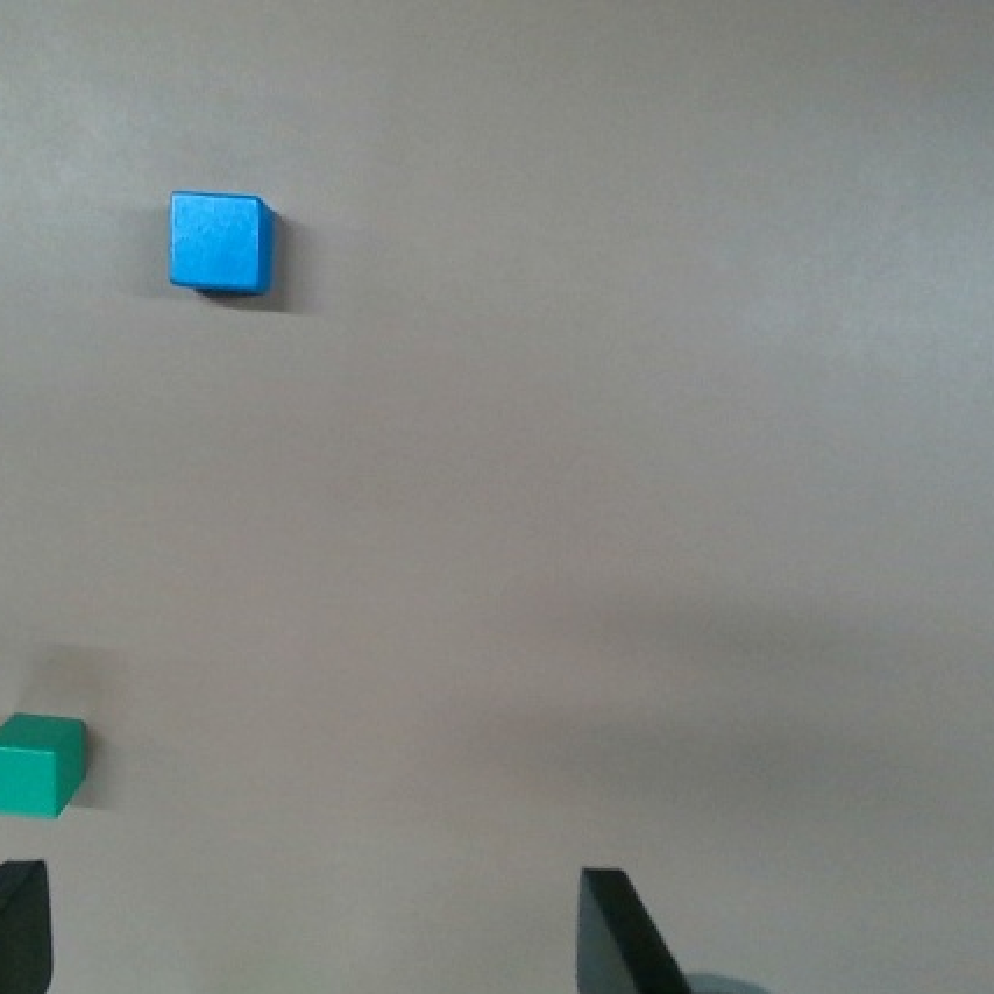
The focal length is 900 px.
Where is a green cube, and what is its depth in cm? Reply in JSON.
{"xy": [36, 767], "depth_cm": 57.5}
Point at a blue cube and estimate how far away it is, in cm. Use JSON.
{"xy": [217, 243], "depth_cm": 49.0}
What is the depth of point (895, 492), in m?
0.561
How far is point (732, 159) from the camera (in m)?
0.517
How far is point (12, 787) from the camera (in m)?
0.579
